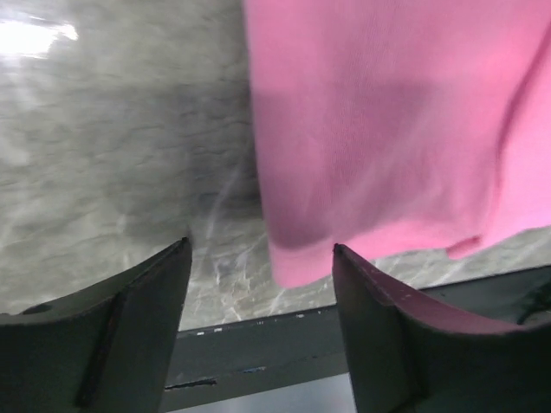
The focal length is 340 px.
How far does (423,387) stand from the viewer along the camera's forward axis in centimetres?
6.2

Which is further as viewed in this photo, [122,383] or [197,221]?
[197,221]

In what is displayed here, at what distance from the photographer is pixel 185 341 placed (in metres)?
0.212

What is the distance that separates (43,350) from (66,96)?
76mm

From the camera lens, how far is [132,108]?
10.7 centimetres

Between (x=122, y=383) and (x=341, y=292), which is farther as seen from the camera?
(x=341, y=292)

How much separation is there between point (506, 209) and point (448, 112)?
69 millimetres

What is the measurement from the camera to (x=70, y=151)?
112mm

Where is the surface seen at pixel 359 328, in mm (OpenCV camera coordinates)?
(25, 37, 102)

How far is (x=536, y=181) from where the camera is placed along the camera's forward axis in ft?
0.497

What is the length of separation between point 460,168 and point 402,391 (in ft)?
0.337

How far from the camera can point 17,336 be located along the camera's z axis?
5.0 cm

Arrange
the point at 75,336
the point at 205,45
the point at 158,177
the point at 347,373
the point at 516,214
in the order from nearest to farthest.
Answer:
the point at 75,336
the point at 205,45
the point at 158,177
the point at 516,214
the point at 347,373

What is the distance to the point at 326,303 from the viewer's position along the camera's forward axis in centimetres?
21.6

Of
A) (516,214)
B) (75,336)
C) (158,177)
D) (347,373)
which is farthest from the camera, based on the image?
(347,373)

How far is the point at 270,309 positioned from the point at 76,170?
0.136 meters

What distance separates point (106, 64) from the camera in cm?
9.6

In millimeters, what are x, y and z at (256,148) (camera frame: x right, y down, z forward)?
(-7, -21, 125)

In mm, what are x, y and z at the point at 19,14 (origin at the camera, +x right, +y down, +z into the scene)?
(-64, -48, 85)

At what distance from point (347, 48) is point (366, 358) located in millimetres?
91

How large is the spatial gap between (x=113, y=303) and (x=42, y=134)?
64 millimetres

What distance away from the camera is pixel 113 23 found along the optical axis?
90mm
